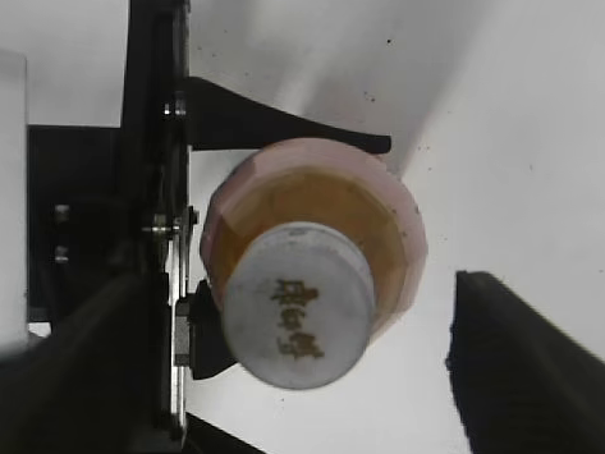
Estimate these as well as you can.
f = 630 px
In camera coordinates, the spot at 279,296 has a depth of 110 millimetres.
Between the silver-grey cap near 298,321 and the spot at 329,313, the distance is 6 millimetres.
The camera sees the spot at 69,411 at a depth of 85 millimetres.
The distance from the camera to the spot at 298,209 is 145 millimetres.
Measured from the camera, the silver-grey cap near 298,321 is 110 millimetres away.
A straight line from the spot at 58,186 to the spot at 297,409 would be 221 millimetres long.
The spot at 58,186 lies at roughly 178 millimetres from the camera.
